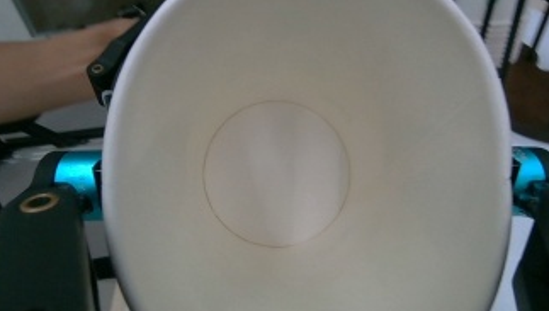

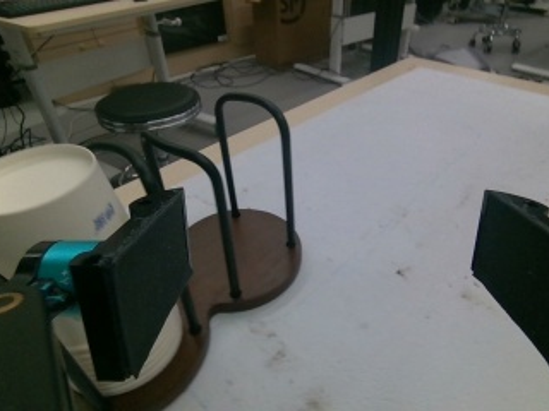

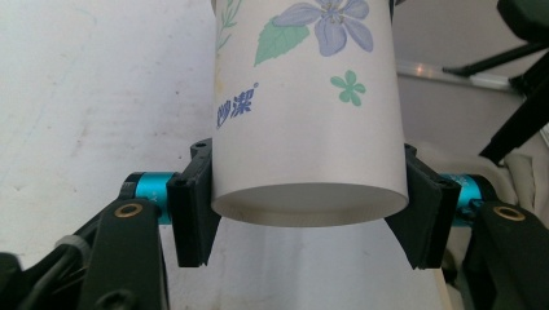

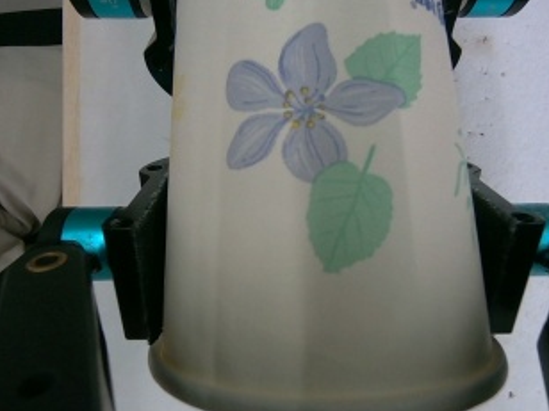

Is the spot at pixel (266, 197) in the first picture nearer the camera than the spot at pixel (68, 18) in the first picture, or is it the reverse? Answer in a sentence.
The spot at pixel (266, 197) in the first picture is nearer.
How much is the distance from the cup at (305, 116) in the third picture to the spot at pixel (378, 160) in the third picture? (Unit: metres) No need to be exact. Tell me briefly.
That's roughly 0.02m.
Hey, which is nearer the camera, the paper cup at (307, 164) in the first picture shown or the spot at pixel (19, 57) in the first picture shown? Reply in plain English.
Looks like the paper cup at (307, 164) in the first picture shown.
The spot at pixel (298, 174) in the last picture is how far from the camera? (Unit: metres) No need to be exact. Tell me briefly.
Around 0.05m.
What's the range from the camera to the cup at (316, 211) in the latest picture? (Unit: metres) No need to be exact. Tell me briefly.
It's roughly 0.05m from the lens.
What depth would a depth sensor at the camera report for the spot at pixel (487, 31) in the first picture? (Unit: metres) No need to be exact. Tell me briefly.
Depth: 0.35m.
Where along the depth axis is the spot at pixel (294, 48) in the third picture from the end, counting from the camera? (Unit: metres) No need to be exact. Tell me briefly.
2.48m, roughly.
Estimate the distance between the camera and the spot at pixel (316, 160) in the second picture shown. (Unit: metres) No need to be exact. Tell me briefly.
It's roughly 0.43m from the lens.
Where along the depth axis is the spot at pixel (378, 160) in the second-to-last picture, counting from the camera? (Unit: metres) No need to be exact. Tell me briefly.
About 0.06m.
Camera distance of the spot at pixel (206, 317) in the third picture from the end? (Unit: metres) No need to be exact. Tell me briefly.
It's about 0.26m away.
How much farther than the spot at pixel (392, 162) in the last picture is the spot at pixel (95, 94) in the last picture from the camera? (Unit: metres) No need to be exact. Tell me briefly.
Depth difference is 0.14m.
